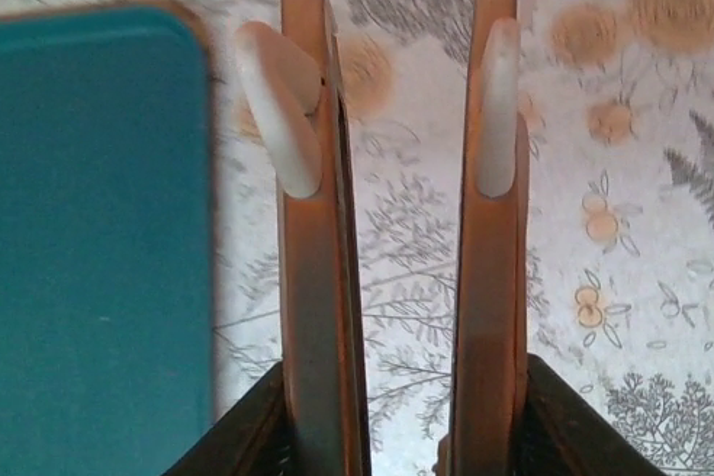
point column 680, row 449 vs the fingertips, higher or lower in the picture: lower
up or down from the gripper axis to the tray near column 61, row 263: down
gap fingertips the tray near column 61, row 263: 224mm
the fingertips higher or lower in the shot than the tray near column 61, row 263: lower
